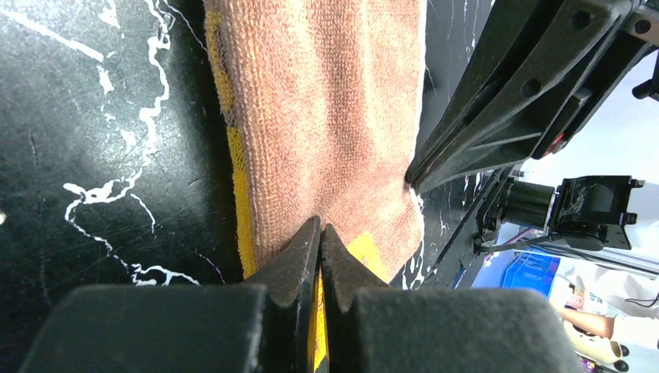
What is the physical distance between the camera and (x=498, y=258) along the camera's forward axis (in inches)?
23.06

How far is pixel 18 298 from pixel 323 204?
101 millimetres

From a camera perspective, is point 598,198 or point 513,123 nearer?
point 513,123

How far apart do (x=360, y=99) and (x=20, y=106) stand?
11.1cm

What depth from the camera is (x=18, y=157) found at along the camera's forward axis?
0.071 m

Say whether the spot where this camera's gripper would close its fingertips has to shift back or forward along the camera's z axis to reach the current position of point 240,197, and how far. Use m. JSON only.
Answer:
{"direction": "back", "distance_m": 0.037}

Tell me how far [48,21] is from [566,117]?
22.7 centimetres

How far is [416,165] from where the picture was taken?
0.202 m

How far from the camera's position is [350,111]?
0.468ft

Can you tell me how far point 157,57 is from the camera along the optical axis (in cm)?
8.9

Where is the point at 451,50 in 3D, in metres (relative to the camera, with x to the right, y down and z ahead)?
(0.093, -0.102, 0.243)

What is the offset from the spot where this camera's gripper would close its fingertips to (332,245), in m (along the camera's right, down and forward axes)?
(0.005, 0.000, -0.034)

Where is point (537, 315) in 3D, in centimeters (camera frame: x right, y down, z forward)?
(2.1, 1.2, 3.2)

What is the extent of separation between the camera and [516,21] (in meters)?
0.166

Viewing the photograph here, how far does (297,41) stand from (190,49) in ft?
0.115

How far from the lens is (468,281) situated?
44.2 centimetres

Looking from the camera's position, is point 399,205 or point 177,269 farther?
point 399,205

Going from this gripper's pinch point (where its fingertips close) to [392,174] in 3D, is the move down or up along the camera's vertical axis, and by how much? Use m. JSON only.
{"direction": "up", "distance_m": 0.027}

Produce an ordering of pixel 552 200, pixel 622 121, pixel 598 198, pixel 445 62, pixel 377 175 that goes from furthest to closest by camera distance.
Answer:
pixel 622 121, pixel 552 200, pixel 598 198, pixel 445 62, pixel 377 175

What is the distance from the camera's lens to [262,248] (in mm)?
117

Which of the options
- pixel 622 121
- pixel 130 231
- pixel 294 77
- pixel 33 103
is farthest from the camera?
pixel 622 121

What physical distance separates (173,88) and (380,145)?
10.0 cm

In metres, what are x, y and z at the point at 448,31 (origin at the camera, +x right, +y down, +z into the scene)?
(0.087, -0.110, 0.232)

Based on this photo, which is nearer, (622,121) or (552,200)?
(552,200)

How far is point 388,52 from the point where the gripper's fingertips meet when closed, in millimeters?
92

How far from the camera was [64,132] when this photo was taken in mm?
77

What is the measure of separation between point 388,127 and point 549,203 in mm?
367
